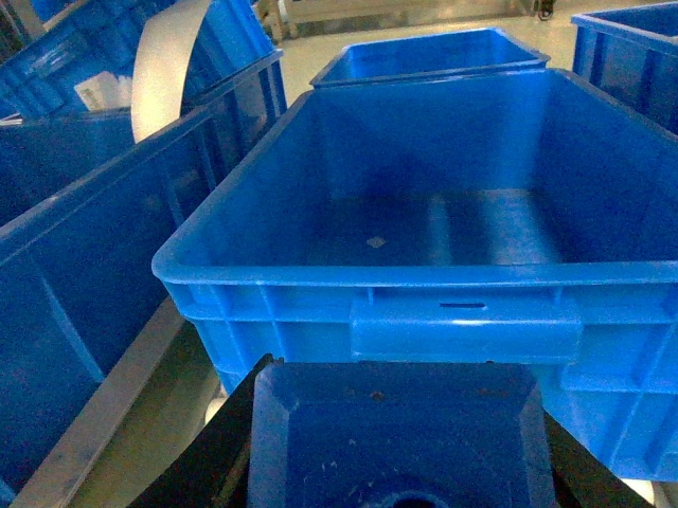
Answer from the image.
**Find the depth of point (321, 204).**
Maybe 56.9 cm.

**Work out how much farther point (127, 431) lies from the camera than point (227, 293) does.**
Roughly 11.3 cm farther from the camera.

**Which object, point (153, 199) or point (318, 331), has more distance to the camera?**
That would be point (153, 199).

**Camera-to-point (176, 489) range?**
About 5.9 cm.

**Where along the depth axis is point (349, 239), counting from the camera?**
I'd say 53.8 cm.

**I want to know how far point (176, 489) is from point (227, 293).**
My estimate is 15.8 cm.

